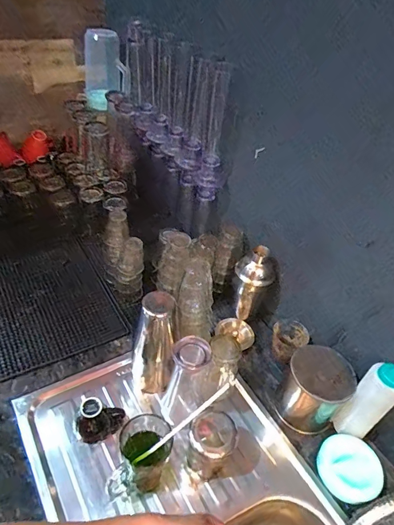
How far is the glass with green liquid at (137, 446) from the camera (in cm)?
58.3
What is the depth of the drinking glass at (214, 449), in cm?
61.7
